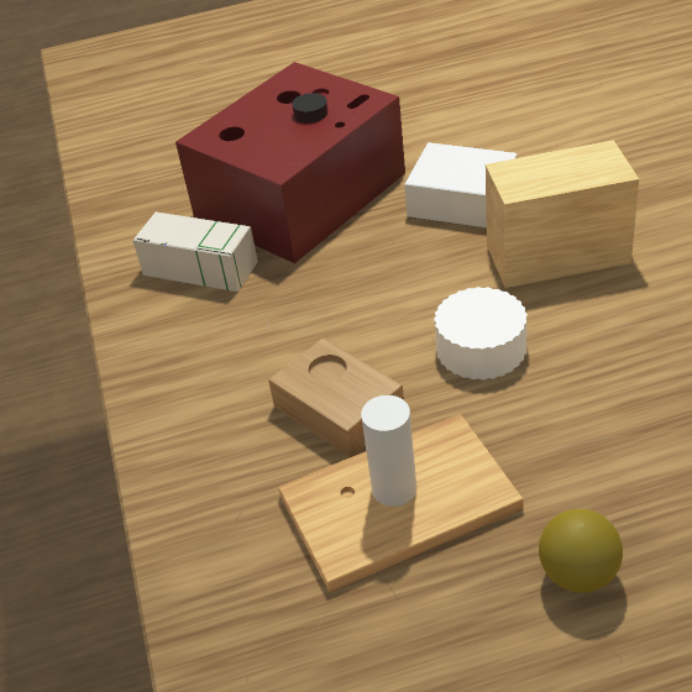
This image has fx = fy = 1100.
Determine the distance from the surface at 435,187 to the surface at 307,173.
9.7 centimetres
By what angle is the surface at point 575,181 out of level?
0°
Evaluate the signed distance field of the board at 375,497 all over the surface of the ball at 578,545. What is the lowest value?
3.2 centimetres
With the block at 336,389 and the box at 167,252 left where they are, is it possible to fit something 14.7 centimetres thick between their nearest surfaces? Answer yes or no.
no
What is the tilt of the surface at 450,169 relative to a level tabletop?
0°
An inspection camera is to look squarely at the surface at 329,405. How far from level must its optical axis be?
90°
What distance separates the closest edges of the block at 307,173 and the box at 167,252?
1.4 centimetres
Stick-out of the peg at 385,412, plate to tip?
6.3 centimetres
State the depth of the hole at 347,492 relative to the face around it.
0.3 centimetres
